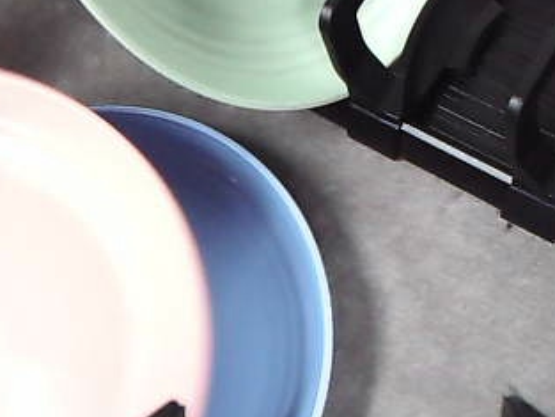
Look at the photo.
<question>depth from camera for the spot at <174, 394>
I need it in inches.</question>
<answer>10 in</answer>
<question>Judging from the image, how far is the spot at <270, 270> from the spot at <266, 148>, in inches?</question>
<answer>2 in</answer>
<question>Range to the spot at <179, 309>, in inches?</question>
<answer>10 in</answer>
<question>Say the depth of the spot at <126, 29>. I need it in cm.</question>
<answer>26 cm</answer>
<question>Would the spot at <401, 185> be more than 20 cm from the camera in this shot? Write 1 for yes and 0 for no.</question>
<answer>1</answer>
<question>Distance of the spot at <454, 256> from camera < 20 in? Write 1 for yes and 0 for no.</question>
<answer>1</answer>
